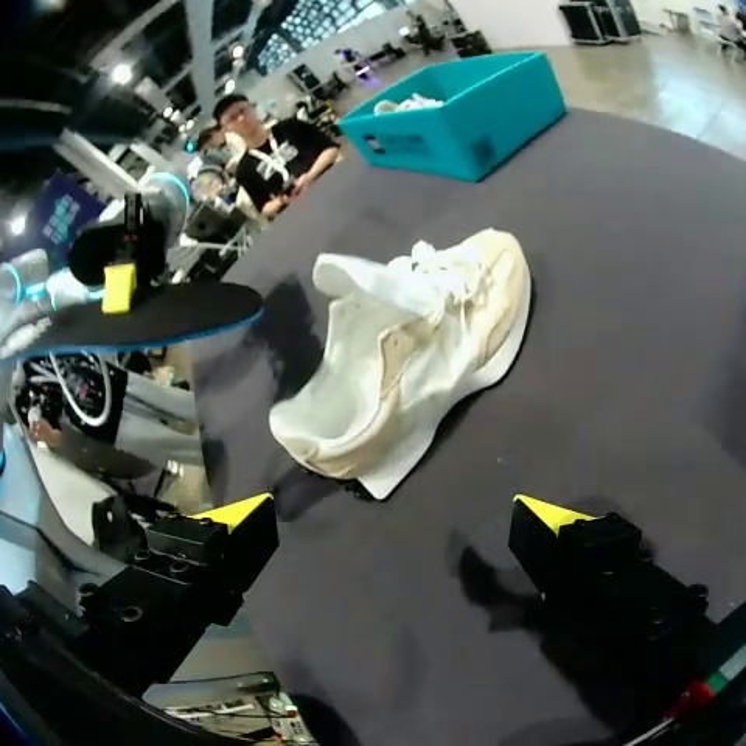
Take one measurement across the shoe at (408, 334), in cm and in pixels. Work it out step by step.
Actual span: about 21.3 cm
Edges: (364, 486), (434, 249)
Span in the image = sqrt((434 - 364)^2 + (486 - 249)^2) = 247 px
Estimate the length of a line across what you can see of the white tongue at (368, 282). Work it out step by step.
Actual span: about 8.9 cm
Edges: (314, 270), (436, 297)
Span in the image = sqrt((436 - 314)^2 + (297 - 270)^2) = 125 px
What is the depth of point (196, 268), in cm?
255.8
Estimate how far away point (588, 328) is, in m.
0.258
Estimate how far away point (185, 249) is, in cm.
242.5
